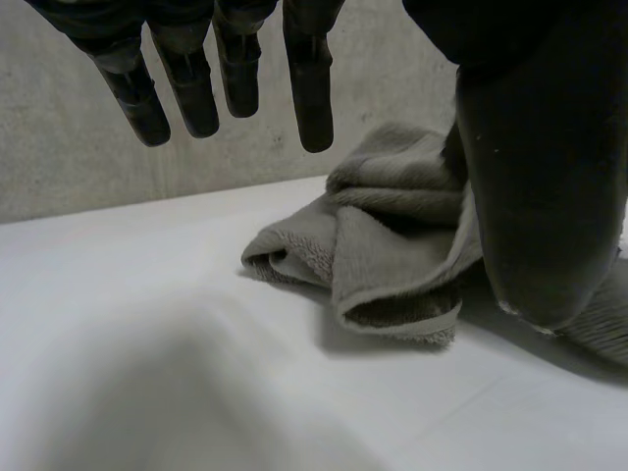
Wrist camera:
farther one between the spot at pixel 212,73 and the spot at pixel 139,234 ... The spot at pixel 212,73
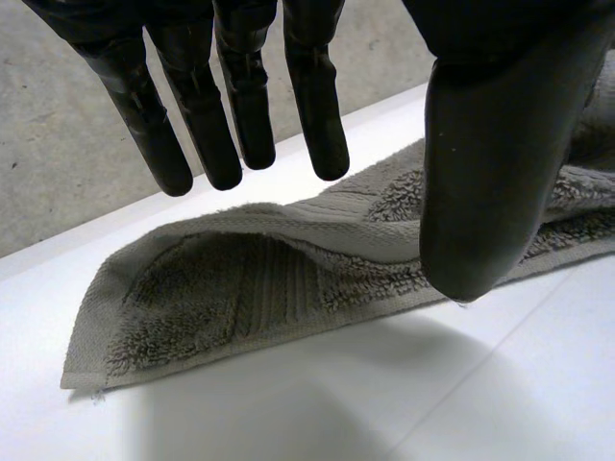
farther one between the spot at pixel 375,29 and the spot at pixel 122,122 ... The spot at pixel 375,29
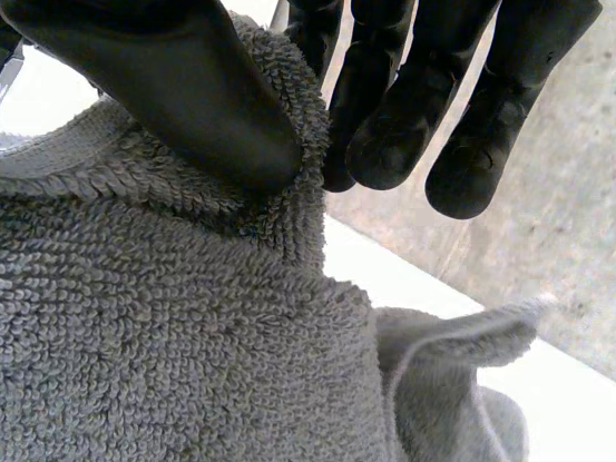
farther one between the spot at pixel 457,275 and the spot at pixel 597,284 ... The spot at pixel 457,275
